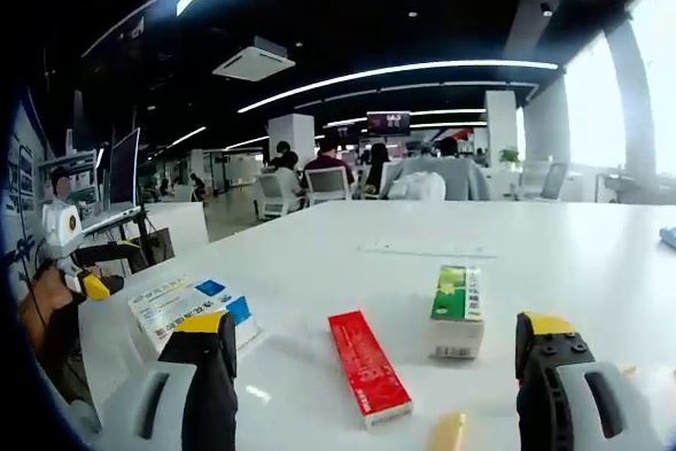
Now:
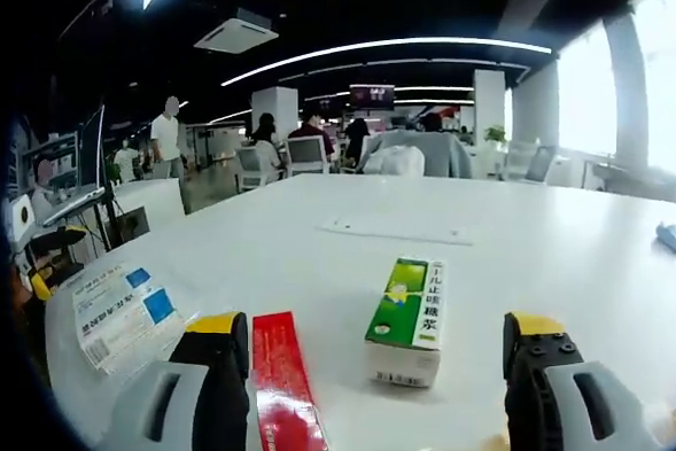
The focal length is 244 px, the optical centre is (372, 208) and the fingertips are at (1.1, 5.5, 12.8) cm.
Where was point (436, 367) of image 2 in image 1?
[480, 339]
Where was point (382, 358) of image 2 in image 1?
[441, 334]
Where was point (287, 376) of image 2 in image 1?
[369, 355]
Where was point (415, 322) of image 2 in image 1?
[464, 305]
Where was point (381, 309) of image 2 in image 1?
[437, 299]
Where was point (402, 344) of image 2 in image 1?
[457, 319]
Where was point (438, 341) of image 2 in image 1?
[482, 316]
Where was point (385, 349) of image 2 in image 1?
[445, 324]
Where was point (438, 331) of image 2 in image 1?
[481, 309]
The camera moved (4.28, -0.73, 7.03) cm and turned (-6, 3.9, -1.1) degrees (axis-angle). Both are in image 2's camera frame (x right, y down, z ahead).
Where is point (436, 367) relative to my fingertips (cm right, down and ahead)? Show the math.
Match in image 1: (480, 339)
Lens distortion: noticeable, but triangulation still works here
With the camera's turn undone = (480, 339) rotated by (6, -3.9, 1.1) degrees = (454, 307)
Parallax in y = 307 - 367 = -60 px
Pixels from centre = 307 - 208 = 99 px
Depth = (focal length * move down - pixels from centre * move ahead) / parallax = (244 * (-0.73) - 99 * 7.03) / (-60) = (-178.12 - 695.97) / (-60) = -874.09 / (-60) = 14.6 cm
Right of the camera ~ 4.7 cm
Down from the camera ~ 11.6 cm
From the fingertips = (right, down, depth) - fingertips = (4.7, 11.6, 14.6) - (1.1, 5.5, 12.8) = (3.6, 6.1, 1.8) cm
Would the fingertips close on that exact spot? no
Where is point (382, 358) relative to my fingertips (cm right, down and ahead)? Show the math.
Match in image 1: (441, 334)
Lens distortion: noticeable, but triangulation still works here
With the camera's turn undone = (441, 334) rotated by (6, -3.9, 1.1) degrees = (419, 303)
Parallax in y = 303 - 358 = -55 px
Pixels from centre = 303 - 208 = 95 px
Depth = (focal length * move down - pixels from centre * move ahead) / parallax = (244 * (-0.73) - 95 * 7.03) / (-55) = (-178.12 - 667.85) / (-55) = -845.97 / (-55) = 15.4 cm
Right of the camera ~ 0.7 cm
Down from the camera ~ 11.0 cm
From the fingertips = (right, down, depth) - fingertips = (0.7, 11.0, 15.4) - (1.1, 5.5, 12.8) = (-0.4, 5.5, 2.6) cm
Would the fingertips close on that exact spot? no
